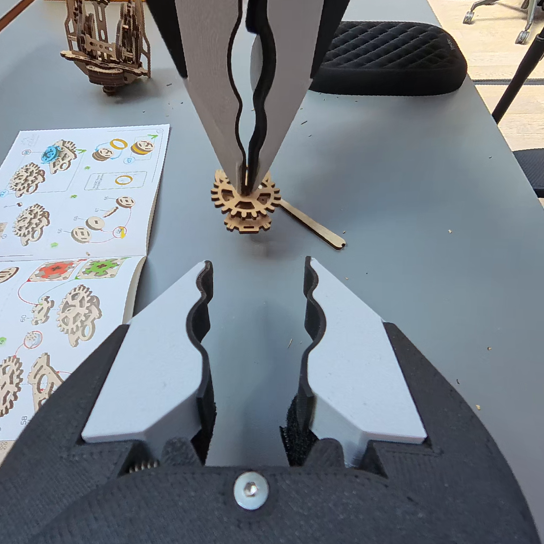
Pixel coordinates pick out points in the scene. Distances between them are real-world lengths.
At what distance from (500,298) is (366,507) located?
7.69 inches

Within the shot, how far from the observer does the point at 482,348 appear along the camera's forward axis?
0.173 meters

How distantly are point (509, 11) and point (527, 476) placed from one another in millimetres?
3213

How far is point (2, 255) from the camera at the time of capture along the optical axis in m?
0.198

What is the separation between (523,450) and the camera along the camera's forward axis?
0.145 m

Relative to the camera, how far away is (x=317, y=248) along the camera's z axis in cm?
21.0

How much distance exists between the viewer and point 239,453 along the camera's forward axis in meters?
0.140

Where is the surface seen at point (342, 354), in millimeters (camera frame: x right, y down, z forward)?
(19, 24, 81)

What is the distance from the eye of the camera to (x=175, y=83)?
326 mm

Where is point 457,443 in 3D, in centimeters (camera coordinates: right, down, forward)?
(3.8, 3.6, 6.0)

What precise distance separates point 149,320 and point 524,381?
0.198 meters

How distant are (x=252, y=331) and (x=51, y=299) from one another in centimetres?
12.0

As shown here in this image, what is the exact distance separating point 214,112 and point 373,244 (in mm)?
135

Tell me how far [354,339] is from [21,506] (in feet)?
0.270

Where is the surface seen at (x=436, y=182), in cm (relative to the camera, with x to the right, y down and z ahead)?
(13.3, -7.1, 24.9)

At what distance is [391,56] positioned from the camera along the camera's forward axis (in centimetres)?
32.0

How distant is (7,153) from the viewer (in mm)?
259

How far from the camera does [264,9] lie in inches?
4.90
